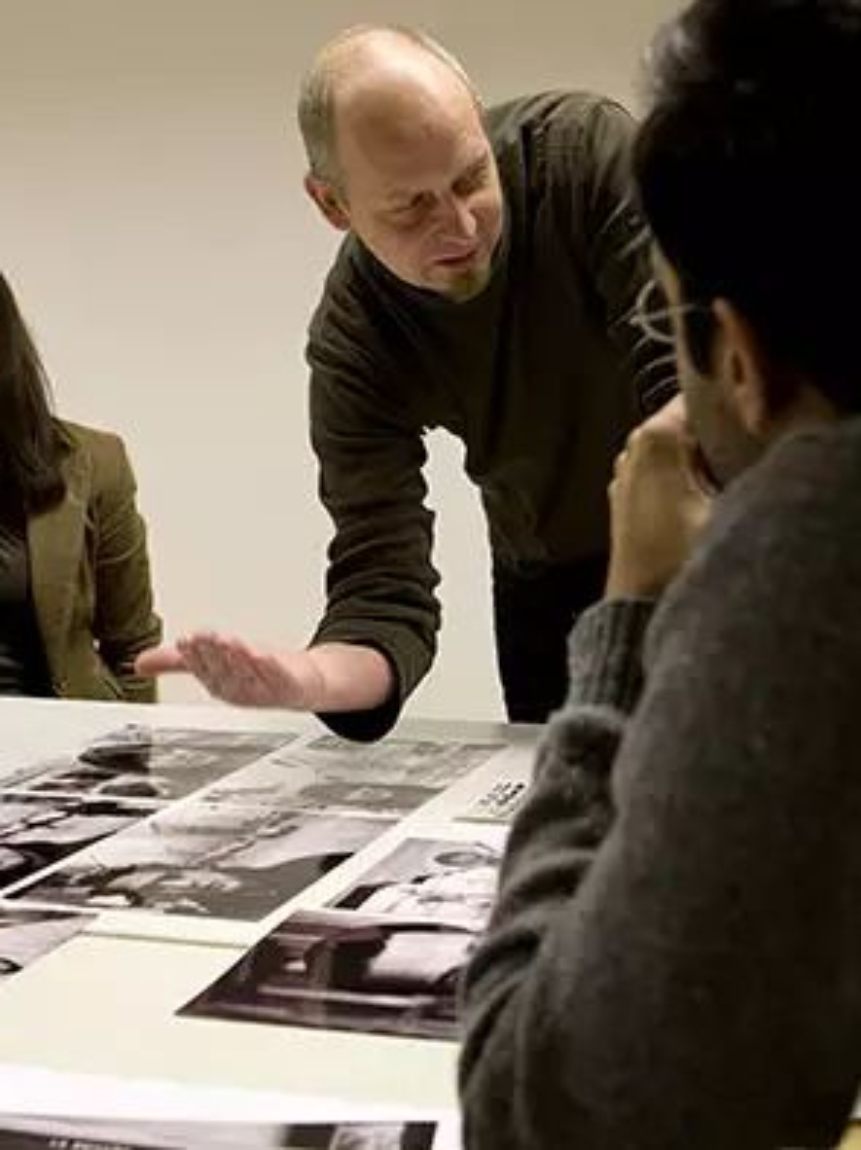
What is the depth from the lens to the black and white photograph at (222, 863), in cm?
139.2
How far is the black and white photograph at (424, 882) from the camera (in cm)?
132.2
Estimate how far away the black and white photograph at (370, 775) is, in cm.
165.3
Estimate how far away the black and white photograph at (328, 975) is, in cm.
115.2
